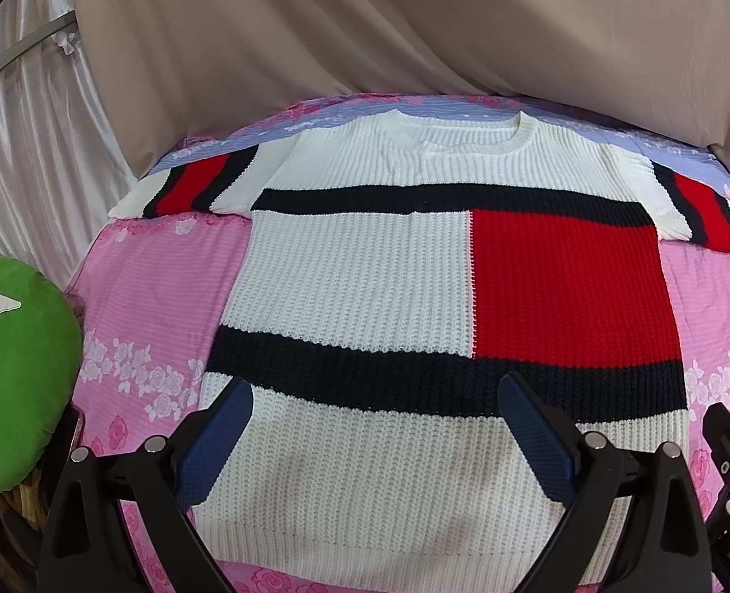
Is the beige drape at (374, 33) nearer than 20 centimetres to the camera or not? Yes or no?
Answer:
No
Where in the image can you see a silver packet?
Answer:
Silver packet not visible
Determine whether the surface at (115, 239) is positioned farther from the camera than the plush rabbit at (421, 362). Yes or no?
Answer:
Not in this picture
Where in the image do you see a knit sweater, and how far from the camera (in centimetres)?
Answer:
(374, 272), 28.3 centimetres
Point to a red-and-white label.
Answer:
Red-and-white label not found
